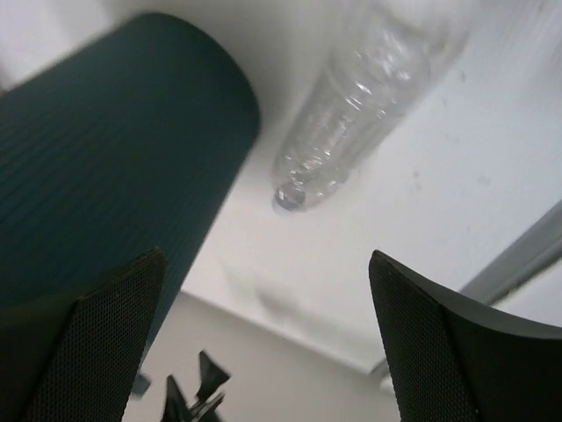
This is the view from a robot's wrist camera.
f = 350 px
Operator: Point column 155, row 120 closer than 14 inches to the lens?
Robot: yes
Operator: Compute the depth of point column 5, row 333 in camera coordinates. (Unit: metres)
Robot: approx. 0.065 metres
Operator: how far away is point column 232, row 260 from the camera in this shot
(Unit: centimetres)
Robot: approx. 68.0 centimetres
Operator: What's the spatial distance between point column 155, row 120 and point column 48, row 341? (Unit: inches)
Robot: approx. 6.7 inches
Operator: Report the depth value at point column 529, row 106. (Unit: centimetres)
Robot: approx. 21.7 centimetres
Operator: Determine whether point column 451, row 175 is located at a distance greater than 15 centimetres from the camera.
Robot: yes
